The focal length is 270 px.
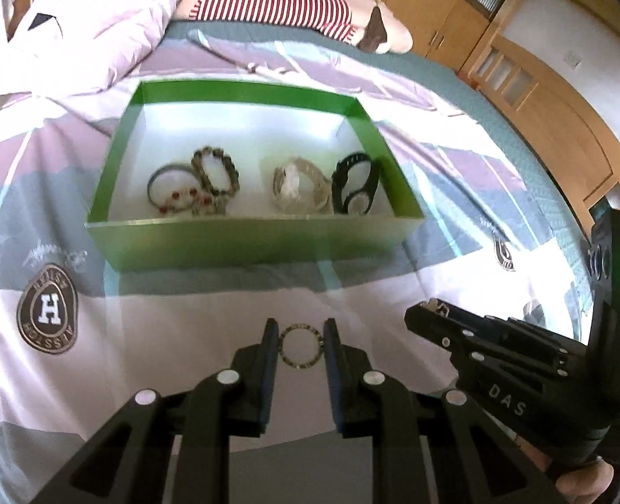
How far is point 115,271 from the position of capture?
19.1 centimetres

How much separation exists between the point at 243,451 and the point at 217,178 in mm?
258

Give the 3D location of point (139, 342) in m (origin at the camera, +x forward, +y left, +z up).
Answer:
(0.174, 0.132, -0.070)

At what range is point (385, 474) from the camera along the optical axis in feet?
0.136

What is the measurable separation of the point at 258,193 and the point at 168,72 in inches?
13.45

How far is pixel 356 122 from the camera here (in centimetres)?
32.4

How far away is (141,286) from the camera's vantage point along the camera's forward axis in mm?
195

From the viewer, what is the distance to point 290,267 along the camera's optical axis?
0.248m

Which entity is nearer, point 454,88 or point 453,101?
point 453,101

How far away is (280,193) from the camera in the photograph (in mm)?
258

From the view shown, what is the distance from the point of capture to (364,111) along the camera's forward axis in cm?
30.6

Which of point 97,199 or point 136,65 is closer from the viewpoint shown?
point 97,199

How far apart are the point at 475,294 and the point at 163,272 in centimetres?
36.1

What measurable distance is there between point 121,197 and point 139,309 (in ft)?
0.353

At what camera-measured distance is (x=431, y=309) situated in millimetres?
174

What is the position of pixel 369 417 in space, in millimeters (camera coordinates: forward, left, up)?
(65, -17, -46)

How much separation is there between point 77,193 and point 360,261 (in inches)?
12.44

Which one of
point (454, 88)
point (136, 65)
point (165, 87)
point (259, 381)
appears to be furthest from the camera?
point (454, 88)

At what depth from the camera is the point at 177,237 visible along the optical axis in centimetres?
17.3

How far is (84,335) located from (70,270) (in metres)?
0.064

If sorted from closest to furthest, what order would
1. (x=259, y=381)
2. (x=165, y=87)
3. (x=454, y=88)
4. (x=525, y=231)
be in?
(x=259, y=381)
(x=165, y=87)
(x=525, y=231)
(x=454, y=88)

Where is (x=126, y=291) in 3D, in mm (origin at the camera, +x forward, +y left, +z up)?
(188, 152, -33)

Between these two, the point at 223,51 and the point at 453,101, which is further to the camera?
the point at 453,101
